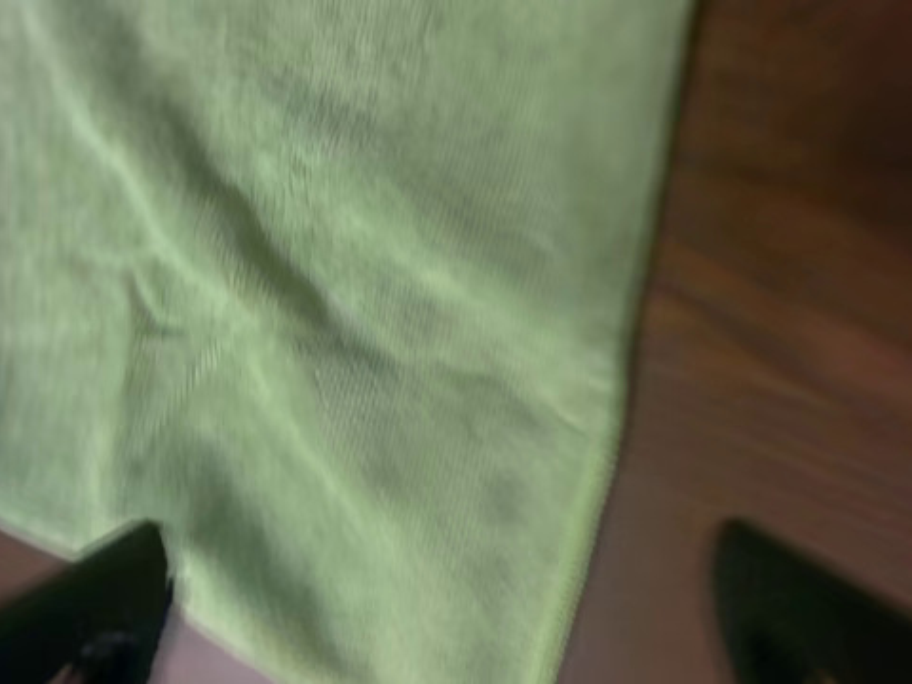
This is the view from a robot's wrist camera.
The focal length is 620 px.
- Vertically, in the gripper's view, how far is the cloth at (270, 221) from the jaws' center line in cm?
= up by 2.0
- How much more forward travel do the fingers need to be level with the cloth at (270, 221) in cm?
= 13.8
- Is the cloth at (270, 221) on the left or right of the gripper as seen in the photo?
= left
